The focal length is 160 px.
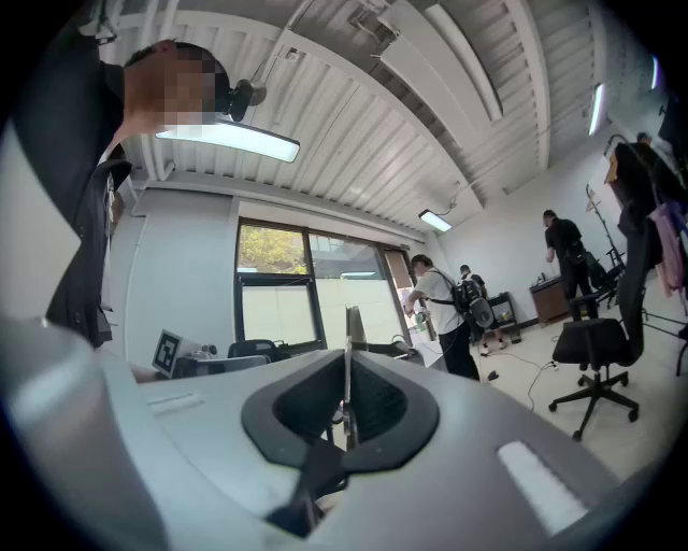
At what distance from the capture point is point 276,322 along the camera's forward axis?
5.593 feet

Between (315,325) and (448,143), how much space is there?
289.9 centimetres

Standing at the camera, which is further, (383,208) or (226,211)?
(383,208)

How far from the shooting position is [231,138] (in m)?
0.869

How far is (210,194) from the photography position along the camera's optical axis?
1.455 metres

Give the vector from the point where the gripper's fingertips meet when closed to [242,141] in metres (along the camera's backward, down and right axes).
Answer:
(-0.821, -1.046, -0.813)

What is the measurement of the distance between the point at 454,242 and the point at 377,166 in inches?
100.35

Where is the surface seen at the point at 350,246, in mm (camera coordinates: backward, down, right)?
(-2823, -408, 41)

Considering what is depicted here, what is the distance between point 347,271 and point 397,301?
1.098 m

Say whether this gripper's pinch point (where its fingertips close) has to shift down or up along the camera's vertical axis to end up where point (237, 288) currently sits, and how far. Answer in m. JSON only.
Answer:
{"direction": "down", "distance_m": 0.141}

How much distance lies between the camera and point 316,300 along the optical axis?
1.999m

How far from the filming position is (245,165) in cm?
146.4

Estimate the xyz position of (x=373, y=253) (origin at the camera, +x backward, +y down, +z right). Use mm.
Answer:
(-3102, -325, 480)

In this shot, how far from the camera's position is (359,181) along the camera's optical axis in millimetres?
2109

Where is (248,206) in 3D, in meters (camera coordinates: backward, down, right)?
(-1.720, -0.777, -1.208)

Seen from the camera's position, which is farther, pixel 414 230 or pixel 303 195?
pixel 414 230

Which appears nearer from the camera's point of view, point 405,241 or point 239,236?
point 239,236

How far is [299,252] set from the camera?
222.2 centimetres

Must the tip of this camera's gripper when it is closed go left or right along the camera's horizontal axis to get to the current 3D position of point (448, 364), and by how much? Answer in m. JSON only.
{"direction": "right", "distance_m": 0.989}

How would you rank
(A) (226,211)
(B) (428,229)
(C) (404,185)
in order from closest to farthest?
(A) (226,211), (C) (404,185), (B) (428,229)

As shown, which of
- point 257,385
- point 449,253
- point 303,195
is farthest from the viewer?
point 449,253

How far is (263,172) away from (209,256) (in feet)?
3.712

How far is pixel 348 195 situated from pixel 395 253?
1.676m

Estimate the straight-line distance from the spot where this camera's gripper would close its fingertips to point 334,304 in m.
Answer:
2.144

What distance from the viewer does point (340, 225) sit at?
250.4 centimetres

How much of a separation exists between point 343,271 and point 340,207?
3.263ft

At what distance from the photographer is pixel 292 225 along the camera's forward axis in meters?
2.258
